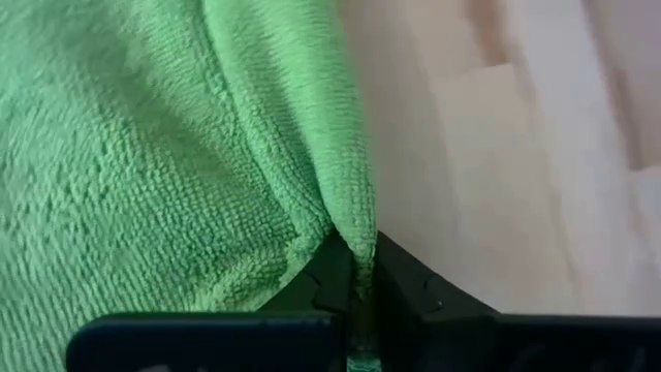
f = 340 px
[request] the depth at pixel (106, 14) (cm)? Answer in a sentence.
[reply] Pixel (106, 14) is at a depth of 9.9 centimetres.
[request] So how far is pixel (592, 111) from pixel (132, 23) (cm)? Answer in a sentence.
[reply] Taking depth into account, pixel (592, 111) and pixel (132, 23) are 16.4 centimetres apart.
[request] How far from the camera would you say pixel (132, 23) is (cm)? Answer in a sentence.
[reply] Pixel (132, 23) appears at a camera distance of 10.1 centimetres.
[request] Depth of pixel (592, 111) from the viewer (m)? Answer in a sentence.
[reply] The depth of pixel (592, 111) is 0.126 metres.
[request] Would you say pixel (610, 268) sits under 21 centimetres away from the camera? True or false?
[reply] true
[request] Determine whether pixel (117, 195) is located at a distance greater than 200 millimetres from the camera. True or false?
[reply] false
